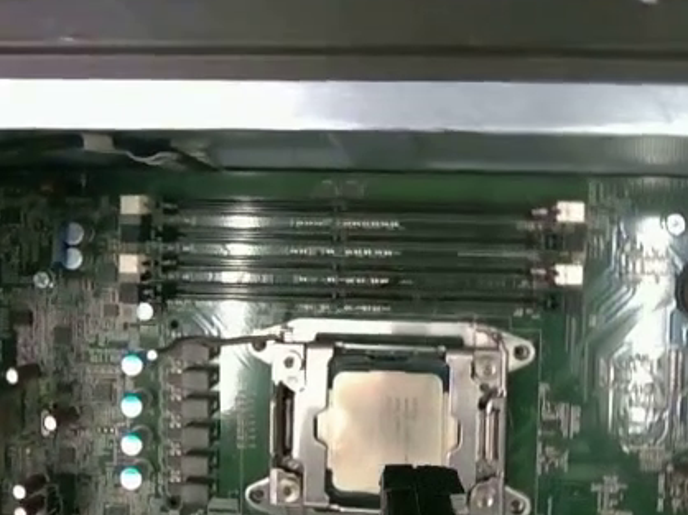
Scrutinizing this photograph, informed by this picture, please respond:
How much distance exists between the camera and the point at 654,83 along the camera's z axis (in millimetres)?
82

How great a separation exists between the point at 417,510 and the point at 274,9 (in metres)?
0.10

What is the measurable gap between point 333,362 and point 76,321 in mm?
99

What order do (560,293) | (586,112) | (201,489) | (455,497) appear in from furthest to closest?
1. (201,489)
2. (560,293)
3. (455,497)
4. (586,112)

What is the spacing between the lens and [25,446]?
0.26 meters

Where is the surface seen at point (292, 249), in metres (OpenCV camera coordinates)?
(-0.019, -0.003, 0.240)

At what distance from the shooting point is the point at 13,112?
91 mm

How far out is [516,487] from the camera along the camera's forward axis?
0.776ft

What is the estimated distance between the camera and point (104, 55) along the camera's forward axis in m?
0.09

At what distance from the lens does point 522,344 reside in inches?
9.17

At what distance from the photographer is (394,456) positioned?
9.15 inches

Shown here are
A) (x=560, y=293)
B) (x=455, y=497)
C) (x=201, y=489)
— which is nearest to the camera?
(x=455, y=497)

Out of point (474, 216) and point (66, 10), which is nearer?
point (66, 10)

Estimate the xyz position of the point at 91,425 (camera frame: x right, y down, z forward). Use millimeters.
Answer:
(-96, 64, 252)

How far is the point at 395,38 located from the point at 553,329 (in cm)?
17.3

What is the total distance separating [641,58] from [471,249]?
0.15m

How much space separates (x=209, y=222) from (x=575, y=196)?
133 millimetres

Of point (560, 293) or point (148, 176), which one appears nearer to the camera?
point (560, 293)

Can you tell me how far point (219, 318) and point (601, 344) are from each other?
14.0 cm

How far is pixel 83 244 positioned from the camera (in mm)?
248

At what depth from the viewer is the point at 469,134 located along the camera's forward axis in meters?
0.09

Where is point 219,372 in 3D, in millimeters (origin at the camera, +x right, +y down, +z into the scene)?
(-46, 43, 246)

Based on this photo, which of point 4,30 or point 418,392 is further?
point 418,392
